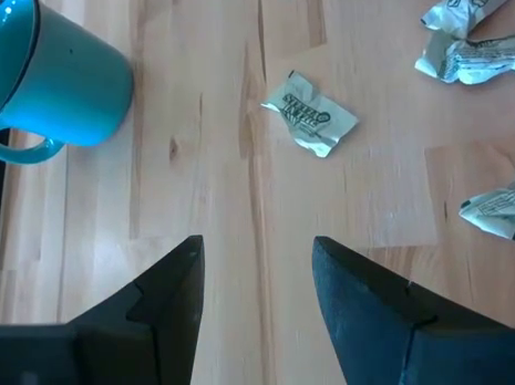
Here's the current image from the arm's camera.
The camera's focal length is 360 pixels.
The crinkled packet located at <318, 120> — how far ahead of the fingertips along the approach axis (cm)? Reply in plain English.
11.9 cm in the pointing direction.
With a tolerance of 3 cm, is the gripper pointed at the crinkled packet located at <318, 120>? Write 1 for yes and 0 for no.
0
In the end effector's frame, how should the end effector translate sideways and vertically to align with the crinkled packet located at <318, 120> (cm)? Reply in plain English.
The in-plane displacement from the gripper axis to the crinkled packet located at <318, 120> amounts to 4.4 cm right and 2.1 cm up.
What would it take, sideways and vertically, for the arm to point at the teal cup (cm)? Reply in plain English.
13.9 cm left and 4.5 cm up, then it's aligned.
